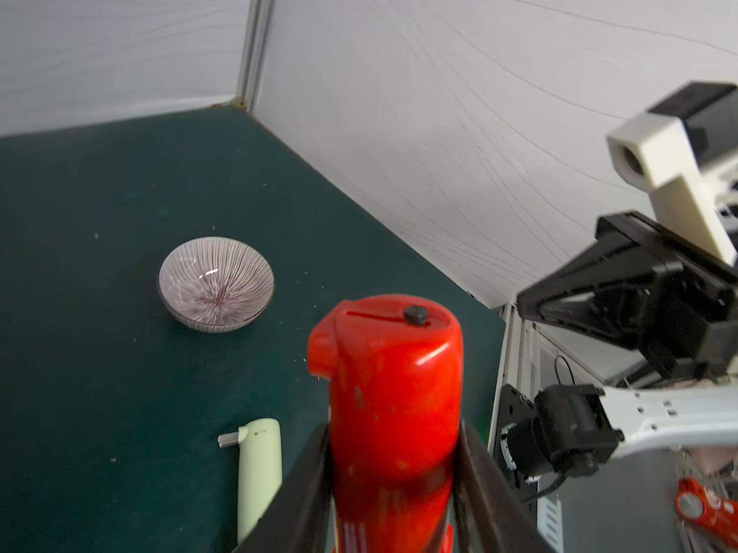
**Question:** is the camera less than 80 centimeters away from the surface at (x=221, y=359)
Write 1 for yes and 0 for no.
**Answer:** 1

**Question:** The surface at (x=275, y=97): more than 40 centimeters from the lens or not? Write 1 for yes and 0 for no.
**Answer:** 1

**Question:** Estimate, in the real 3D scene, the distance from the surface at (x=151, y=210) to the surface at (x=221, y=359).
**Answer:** roughly 22.1 centimeters

